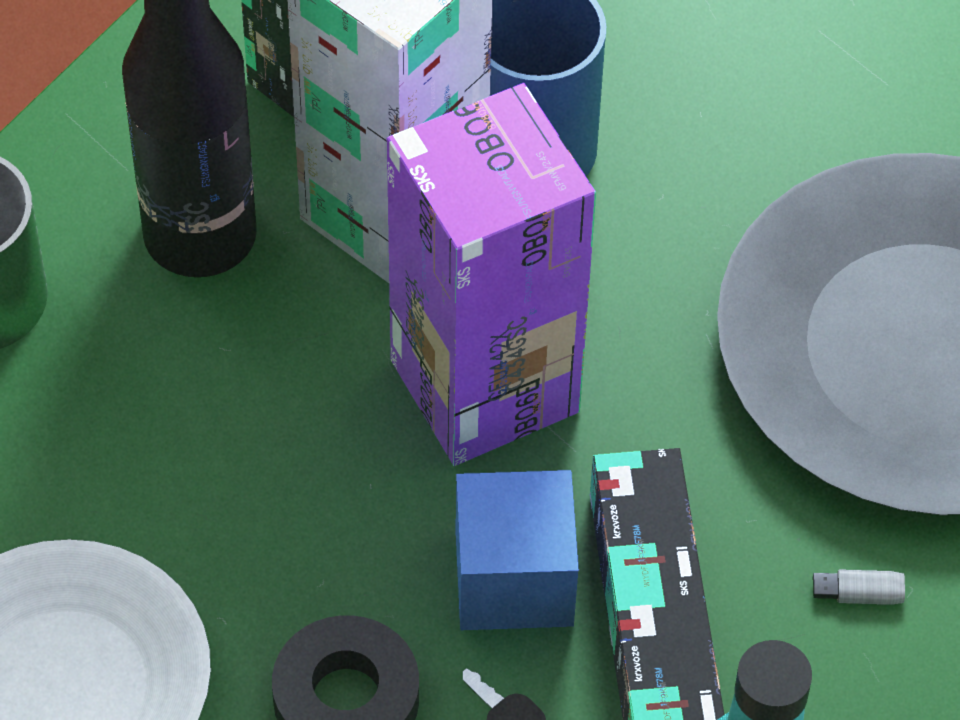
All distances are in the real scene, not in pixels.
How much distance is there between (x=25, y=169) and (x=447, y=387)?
0.294m

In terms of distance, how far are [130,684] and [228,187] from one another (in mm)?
259

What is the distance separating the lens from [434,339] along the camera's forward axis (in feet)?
5.065

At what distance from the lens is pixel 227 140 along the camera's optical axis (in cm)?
158.3

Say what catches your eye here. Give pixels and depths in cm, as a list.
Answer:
- block (516,550): 151.6 cm

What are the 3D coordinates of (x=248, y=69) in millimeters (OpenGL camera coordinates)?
(-125, 157, -1727)

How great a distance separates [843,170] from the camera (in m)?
1.685

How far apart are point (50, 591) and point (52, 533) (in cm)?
3.9

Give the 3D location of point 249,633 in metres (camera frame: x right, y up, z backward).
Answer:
(-0.112, -0.133, -1.552)

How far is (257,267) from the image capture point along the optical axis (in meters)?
1.671

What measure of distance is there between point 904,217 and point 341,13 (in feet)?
1.145

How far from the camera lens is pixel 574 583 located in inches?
59.86

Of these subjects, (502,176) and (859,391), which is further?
(859,391)

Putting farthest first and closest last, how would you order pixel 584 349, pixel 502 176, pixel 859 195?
pixel 859 195 > pixel 584 349 > pixel 502 176

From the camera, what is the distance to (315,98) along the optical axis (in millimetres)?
1585

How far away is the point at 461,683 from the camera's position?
1539 mm

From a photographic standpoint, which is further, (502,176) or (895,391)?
(895,391)

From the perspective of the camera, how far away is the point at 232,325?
1651 mm
